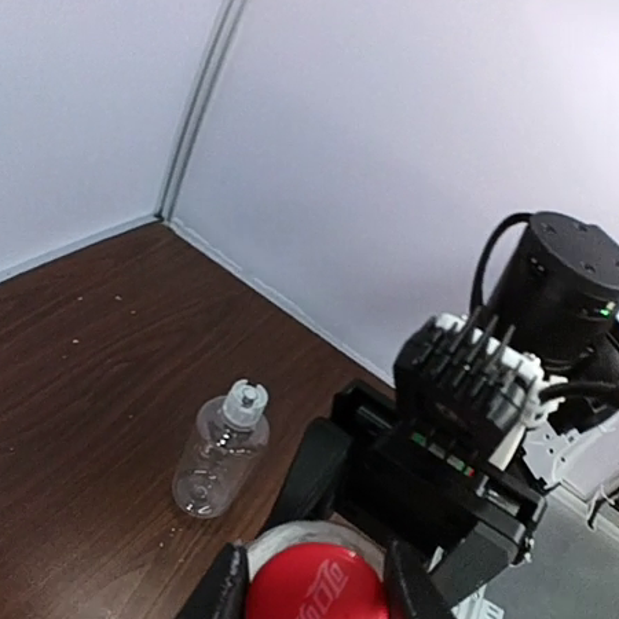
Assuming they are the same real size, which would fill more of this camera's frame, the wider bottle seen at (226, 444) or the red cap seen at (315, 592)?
The red cap.
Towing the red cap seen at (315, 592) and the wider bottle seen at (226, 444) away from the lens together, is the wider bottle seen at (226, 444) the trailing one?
No.
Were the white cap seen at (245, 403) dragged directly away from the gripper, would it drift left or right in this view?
Left.
